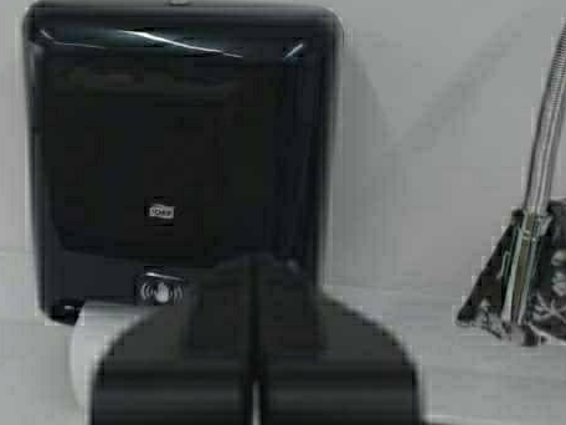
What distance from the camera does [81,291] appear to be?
82.6 centimetres

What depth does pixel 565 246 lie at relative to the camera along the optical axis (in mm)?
727

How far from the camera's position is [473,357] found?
980mm

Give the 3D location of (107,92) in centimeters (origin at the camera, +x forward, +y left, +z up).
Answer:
(76.0, 16.2, 11.0)

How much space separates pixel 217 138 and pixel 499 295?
0.299 m

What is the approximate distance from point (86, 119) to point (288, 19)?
21.0cm

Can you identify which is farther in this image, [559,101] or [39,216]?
[39,216]

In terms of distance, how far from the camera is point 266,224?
0.784 m

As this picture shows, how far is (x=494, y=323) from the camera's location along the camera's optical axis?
0.795 metres

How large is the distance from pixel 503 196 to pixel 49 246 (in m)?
0.496

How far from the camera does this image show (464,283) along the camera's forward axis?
0.965m

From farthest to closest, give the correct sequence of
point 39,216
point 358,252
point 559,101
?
point 358,252 → point 39,216 → point 559,101

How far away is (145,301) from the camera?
81.2 centimetres

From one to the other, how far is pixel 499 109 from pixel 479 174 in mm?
74

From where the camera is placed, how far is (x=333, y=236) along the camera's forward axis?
95.6 centimetres

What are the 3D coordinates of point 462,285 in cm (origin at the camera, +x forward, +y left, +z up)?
(96.5, -21.0, -8.5)

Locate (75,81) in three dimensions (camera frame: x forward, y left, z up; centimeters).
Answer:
(76.1, 19.2, 12.1)

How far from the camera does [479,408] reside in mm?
922

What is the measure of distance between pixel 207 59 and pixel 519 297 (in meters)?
0.356

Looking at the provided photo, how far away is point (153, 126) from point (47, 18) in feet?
0.452

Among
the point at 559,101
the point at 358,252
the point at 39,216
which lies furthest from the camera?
the point at 358,252

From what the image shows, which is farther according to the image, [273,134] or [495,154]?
[495,154]
